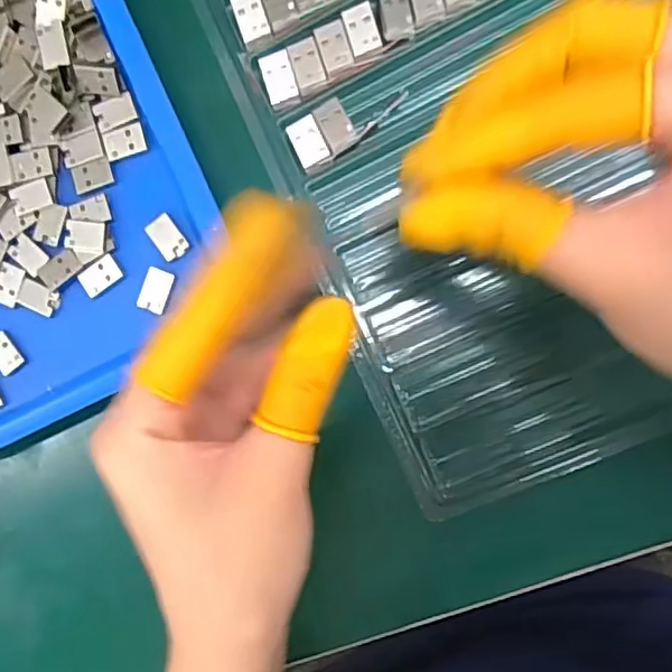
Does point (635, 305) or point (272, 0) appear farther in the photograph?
point (272, 0)

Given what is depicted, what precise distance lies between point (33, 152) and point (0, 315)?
7.2 centimetres

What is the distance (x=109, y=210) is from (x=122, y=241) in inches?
0.57

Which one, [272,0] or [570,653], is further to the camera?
[570,653]

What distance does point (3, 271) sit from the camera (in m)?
0.285

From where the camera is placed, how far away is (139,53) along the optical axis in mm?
269

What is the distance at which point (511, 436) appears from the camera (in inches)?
11.05

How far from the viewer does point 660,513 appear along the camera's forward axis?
0.273 meters

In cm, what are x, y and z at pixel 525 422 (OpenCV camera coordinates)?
(7.6, 3.7, 28.0)

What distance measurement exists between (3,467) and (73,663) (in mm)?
99

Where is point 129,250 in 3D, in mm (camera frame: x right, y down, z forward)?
(-90, -36, 284)

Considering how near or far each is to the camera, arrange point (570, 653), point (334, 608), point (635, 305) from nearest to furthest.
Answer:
point (635, 305)
point (334, 608)
point (570, 653)

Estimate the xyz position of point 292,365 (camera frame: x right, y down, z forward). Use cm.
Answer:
(-1.3, 0.9, 18.6)

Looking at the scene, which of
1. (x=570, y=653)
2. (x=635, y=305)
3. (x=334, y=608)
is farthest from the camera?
(x=570, y=653)

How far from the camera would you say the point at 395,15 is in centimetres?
28.0

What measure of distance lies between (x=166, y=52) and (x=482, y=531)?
0.246 metres

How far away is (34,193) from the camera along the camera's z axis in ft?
0.927

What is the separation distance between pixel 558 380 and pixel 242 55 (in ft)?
0.606

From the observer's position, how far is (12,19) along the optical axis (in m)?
0.282

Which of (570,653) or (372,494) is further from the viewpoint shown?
(570,653)

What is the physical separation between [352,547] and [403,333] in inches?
3.68

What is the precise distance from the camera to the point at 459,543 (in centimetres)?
27.6

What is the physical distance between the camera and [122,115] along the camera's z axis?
28.5 centimetres
